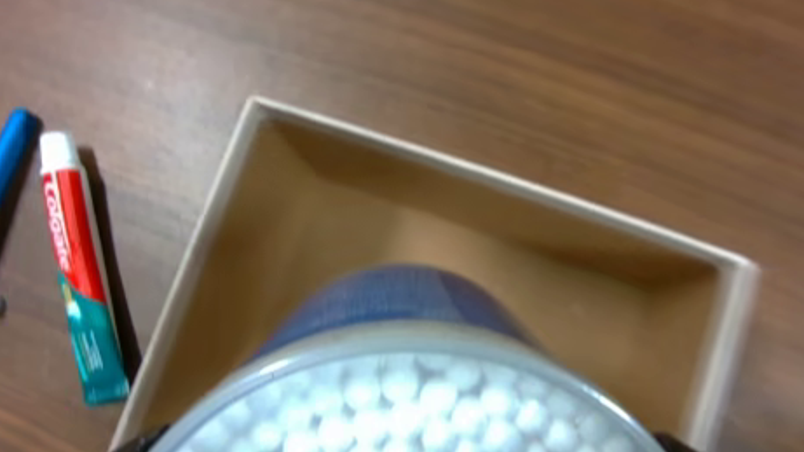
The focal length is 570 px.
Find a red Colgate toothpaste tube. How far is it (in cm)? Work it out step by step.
Location: (68, 205)
Endpoints: (53, 133), (107, 402)
Size in the image = sqrt((107 - 53)**2 + (402 - 133)**2) = 274 px
Real size ~ 14.4 cm
Depth = focal length * real size / size in the image = 570 * 14.4 / 274 = 30.0 cm
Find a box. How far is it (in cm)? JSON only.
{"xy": [335, 199], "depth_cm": 30.2}
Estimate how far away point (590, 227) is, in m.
0.209
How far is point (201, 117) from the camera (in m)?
0.315
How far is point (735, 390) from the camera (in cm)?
27.9
